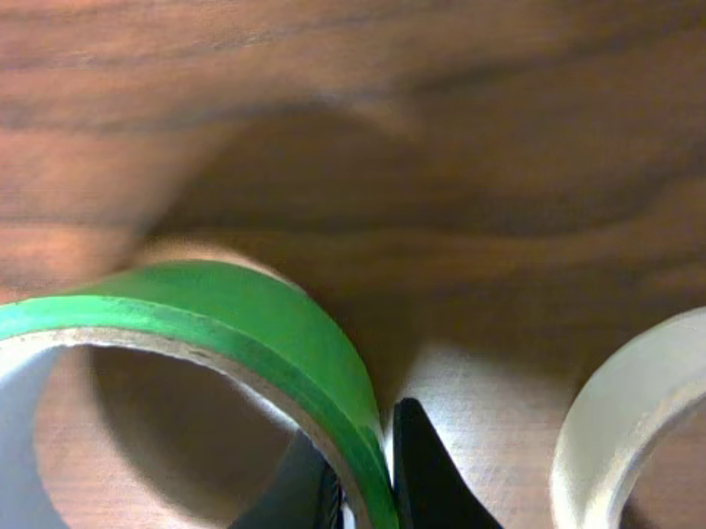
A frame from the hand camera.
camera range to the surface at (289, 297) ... 11 centimetres
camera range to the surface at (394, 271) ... 11 centimetres
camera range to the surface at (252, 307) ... 9 centimetres
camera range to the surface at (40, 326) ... 7 centimetres
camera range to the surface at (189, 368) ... 13 centimetres
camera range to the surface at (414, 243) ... 11 centimetres
